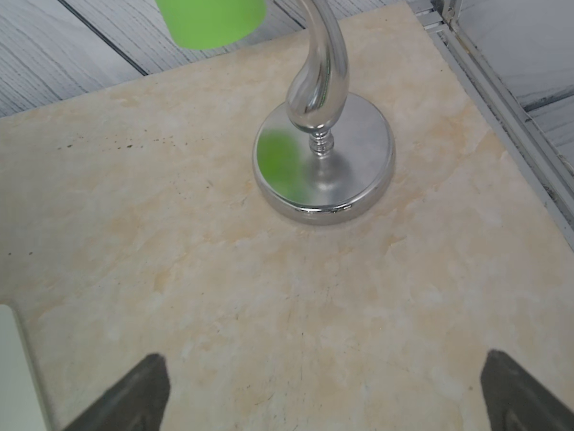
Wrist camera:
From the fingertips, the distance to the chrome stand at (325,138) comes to 213 mm.
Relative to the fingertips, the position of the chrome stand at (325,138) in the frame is higher.
